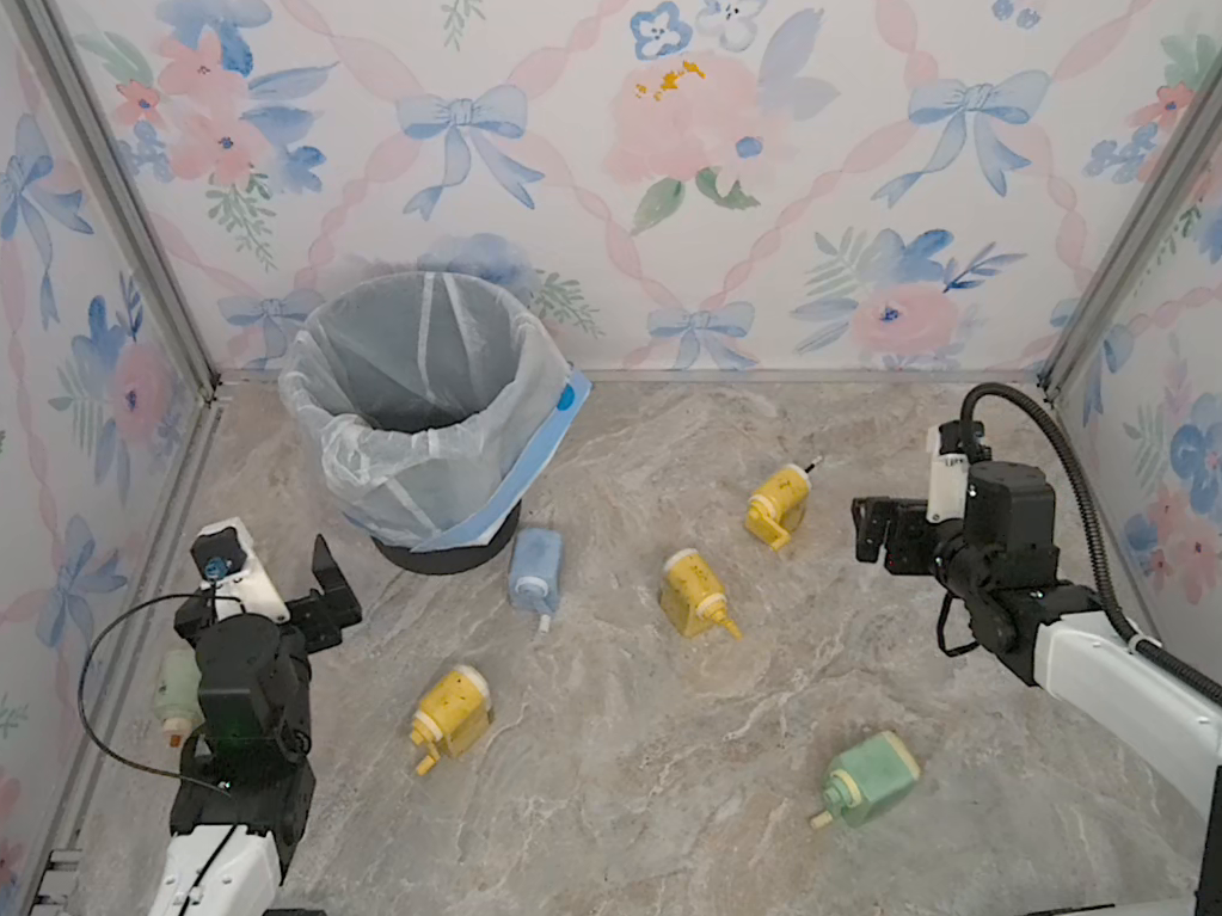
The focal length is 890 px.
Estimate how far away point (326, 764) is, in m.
0.895
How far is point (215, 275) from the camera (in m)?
1.139
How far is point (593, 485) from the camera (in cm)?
111.7
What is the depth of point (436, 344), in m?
0.993
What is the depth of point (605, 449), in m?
1.159
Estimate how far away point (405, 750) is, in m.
0.906
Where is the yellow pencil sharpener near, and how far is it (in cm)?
(453, 718), 84.8 cm
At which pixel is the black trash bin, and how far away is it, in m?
(429, 564), 1.034 m
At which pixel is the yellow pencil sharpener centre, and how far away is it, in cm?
(692, 595), 93.2 cm
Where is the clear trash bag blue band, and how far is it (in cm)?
(443, 398), 103.1 cm
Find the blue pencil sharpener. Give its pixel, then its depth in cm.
(538, 555), 95.9 cm
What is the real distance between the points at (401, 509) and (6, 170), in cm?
49.5
